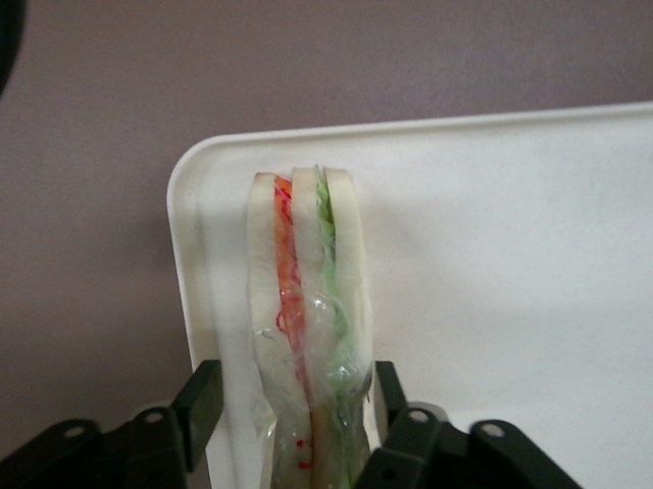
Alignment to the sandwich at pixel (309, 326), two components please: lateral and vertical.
0.5 cm right, then 2.5 cm up.
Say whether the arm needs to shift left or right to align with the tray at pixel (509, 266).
Right.
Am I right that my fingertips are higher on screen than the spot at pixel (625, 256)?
No.
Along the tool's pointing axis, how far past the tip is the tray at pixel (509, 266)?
Approximately 4.1 cm.
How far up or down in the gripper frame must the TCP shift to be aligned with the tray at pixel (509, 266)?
3.8 cm up.
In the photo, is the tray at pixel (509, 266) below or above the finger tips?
Above.
